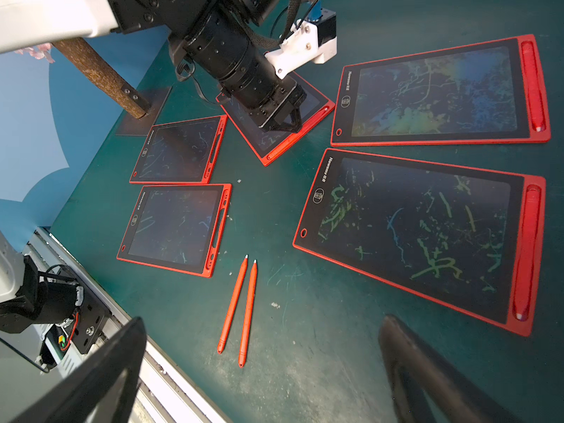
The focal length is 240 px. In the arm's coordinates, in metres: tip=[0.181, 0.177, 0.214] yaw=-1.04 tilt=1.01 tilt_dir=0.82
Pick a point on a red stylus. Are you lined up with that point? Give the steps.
Red stylus: pixel (532, 198)
Where the gripper would land if lowered vertically: (336, 333)
Gap right in the image ≈ 0.204 m
Gap up in the image ≈ 0.111 m
Image right, in the arm's axes = (cos(yaw), sin(yaw)) = (cos(-1.04), sin(-1.04)) = (0.506, -0.862)
Image up, in the arm's axes = (-sin(yaw), cos(yaw)) = (0.862, 0.506)
Move = gap right · image right + gap up · image up = 0.204 · (0.506, -0.862) + 0.111 · (0.862, 0.506) = (0.199, -0.120) m
Goal = tip + move = (0.181, 0.177) + (0.199, -0.120) = (0.380, 0.057) m
Length of the move = √(0.199² + (-0.120)²) = 0.232 m
Lined up (within 0.02 m)? 0.232 ≥ 0.02, so no
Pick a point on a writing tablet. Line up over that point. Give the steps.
Writing tablet: pixel (436, 228)
Where the gripper would land if lowered vertically: (336, 333)
Gap right in the image ≈ 0.119 m
Gap up in the image ≈ 0.096 m
Image right, in the arm's axes = (cos(yaw), sin(yaw)) = (cos(-1.04), sin(-1.04)) = (0.506, -0.862)
Image up, in the arm's axes = (-sin(yaw), cos(yaw)) = (0.862, 0.506)
Move = gap right · image right + gap up · image up = 0.119 · (0.506, -0.862) + 0.096 · (0.862, 0.506) = (0.143, -0.054) m
Goal = tip + move = (0.181, 0.177) + (0.143, -0.054) = (0.324, 0.123) m
Length of the move = √(0.143² + (-0.054)²) = 0.153 m
Lined up before the move (within 0.02 m)? 0.153 ≥ 0.02, so no
